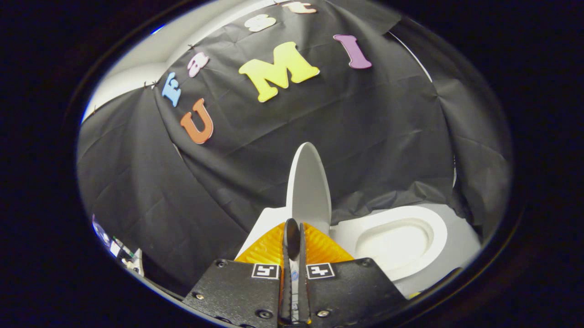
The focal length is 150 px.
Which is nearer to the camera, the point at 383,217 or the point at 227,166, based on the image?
the point at 383,217

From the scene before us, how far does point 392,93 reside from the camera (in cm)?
66.1

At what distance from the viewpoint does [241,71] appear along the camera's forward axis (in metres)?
0.704

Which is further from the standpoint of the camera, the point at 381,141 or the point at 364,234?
the point at 381,141

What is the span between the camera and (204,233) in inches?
44.60

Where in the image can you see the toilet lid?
(310, 182)

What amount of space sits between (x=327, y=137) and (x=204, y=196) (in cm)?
130.8

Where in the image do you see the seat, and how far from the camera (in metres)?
(394, 237), 0.405 metres

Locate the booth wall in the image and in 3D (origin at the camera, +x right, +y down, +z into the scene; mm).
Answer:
(374,136), at (511, -221, 848)

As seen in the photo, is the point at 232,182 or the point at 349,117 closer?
the point at 349,117

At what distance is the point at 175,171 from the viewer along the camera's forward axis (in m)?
1.061

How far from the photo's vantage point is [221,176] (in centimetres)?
117.5

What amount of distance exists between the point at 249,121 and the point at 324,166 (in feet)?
2.031

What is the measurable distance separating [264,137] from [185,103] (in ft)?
2.750

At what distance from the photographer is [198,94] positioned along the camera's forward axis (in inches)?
32.16

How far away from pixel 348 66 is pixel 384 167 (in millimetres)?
828

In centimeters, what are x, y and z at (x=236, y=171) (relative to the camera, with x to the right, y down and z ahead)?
(-49.5, 4.9, 114.2)

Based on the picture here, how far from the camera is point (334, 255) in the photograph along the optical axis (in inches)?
3.45

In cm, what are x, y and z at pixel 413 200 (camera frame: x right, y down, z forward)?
(94.9, 31.6, 87.5)

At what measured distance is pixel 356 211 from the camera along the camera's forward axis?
1132mm
